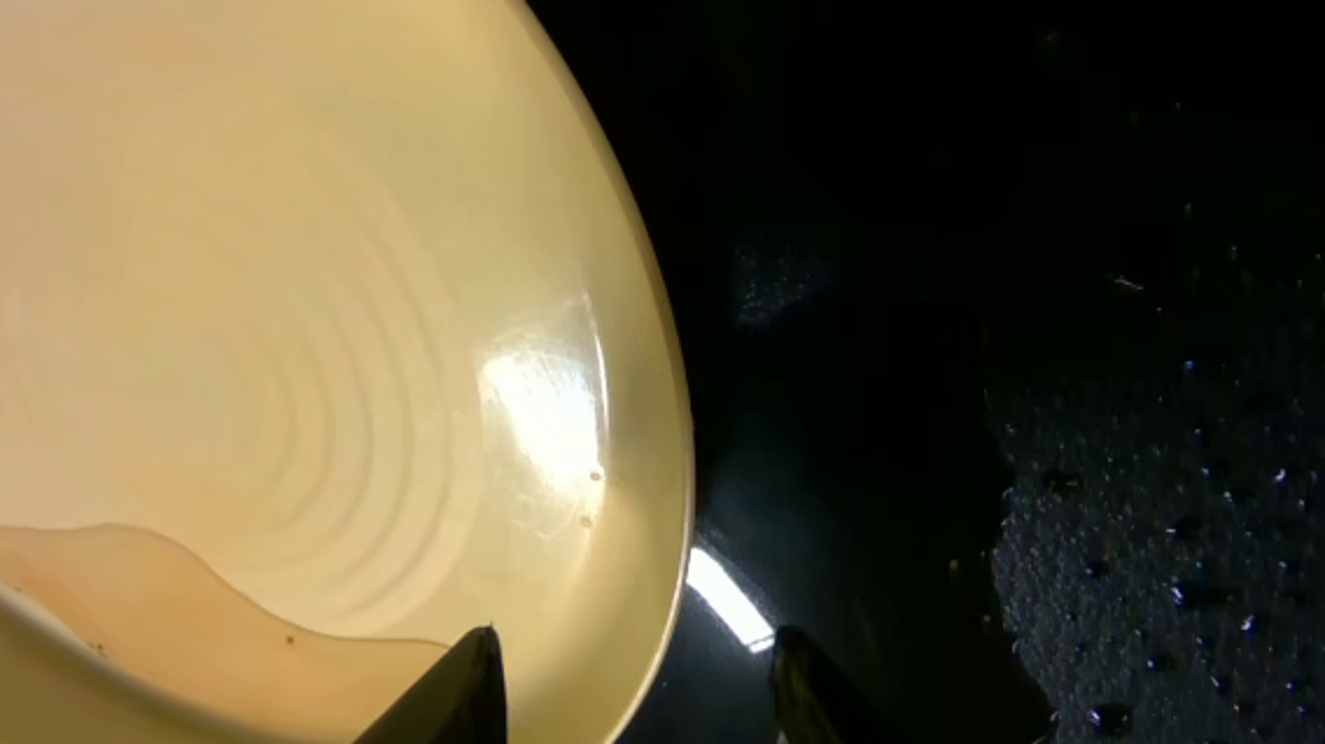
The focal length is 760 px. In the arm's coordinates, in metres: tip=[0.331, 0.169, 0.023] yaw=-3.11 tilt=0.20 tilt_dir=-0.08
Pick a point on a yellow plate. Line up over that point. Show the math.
Yellow plate: at (290, 432)
Spot straight below the gripper: (668, 548)
Offset right in the image ≈ -0.064 m
Offset up in the image ≈ 0.017 m
Image right, in the arm's axes = (cos(yaw), sin(yaw)) = (cos(-3.11), sin(-3.11)) = (-1.000, -0.032)
Image up, in the arm's axes = (-sin(yaw), cos(yaw)) = (0.032, -1.000)
Move = offset right × image right + offset up × image up = -0.064 × (-1.000, -0.032) + 0.017 × (0.032, -1.000) = (0.065, -0.015) m
New position = tip + move = (0.331, 0.169) + (0.065, -0.015) = (0.396, 0.154) m
Distance to move = √(0.065² + (-0.015)²) = 0.067 m
Already lined up (within 0.02 m)? 0.067 ≥ 0.02, so no
